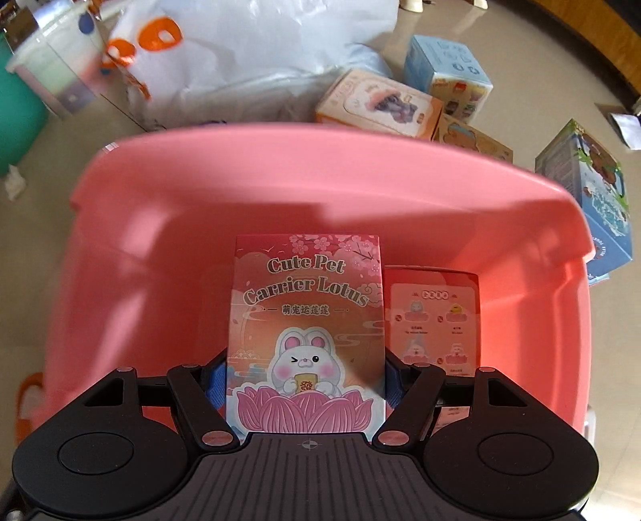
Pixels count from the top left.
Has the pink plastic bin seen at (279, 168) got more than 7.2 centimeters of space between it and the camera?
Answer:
Yes
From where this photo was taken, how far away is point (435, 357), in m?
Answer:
0.171 meters.
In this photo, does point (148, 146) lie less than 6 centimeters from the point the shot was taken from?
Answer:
No
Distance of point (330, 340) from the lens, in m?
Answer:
The camera is 0.112 meters from point (330, 340).
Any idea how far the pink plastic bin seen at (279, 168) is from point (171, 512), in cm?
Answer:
That's roughly 14.2 centimeters.
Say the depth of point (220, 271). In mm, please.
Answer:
About 253 millimeters.
